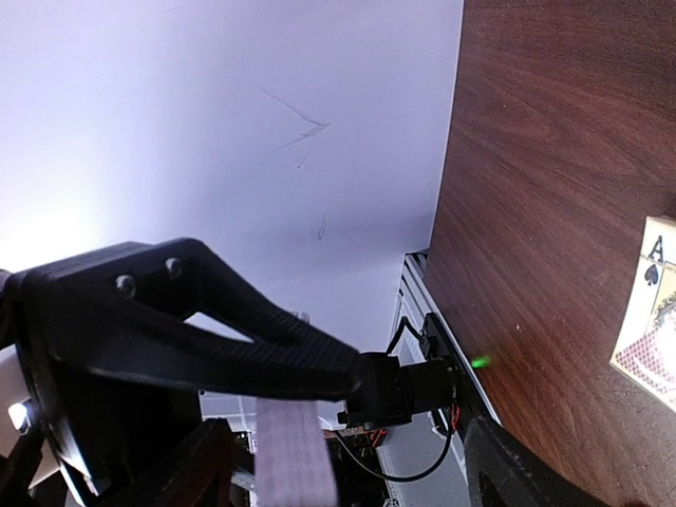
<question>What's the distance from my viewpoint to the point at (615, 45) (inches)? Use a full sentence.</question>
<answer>Looking through the camera, the point at (615, 45) is about 6.1 inches away.</answer>
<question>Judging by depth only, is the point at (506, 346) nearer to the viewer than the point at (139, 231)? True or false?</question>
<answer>true</answer>
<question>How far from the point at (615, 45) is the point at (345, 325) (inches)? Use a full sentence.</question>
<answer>The point at (345, 325) and the point at (615, 45) sit about 23.0 inches from each other.</answer>
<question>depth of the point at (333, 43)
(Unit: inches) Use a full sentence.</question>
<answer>The estimated depth of the point at (333, 43) from the camera is 14.6 inches.</answer>
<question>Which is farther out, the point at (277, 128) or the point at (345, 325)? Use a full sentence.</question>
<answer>Between the point at (277, 128) and the point at (345, 325), the greater distance from the camera belongs to the point at (345, 325).</answer>
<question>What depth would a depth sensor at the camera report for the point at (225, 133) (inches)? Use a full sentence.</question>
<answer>From the look of it, the point at (225, 133) is 16.4 inches from the camera.</answer>
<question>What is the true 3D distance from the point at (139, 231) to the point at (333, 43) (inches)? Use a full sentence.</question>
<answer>distance from the point at (139, 231) to the point at (333, 43) is roughly 14.5 inches</answer>
